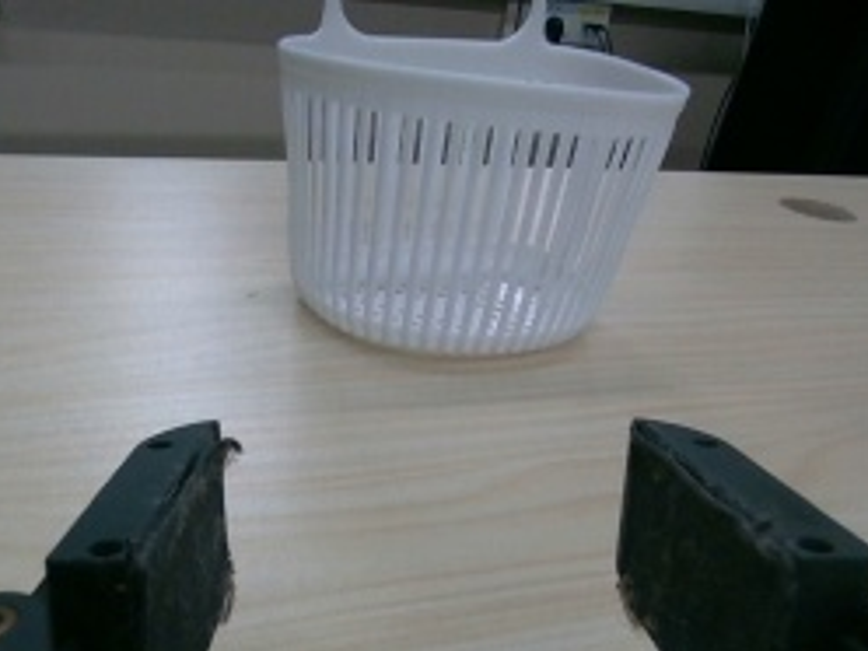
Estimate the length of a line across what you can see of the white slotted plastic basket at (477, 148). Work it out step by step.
Physical span ≈ 12.6 cm
Edges: (292, 176), (652, 176)
Span in the image = 652 - 292 = 360 px
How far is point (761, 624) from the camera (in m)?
0.069
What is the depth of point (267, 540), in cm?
19.0
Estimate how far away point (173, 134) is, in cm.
153.8
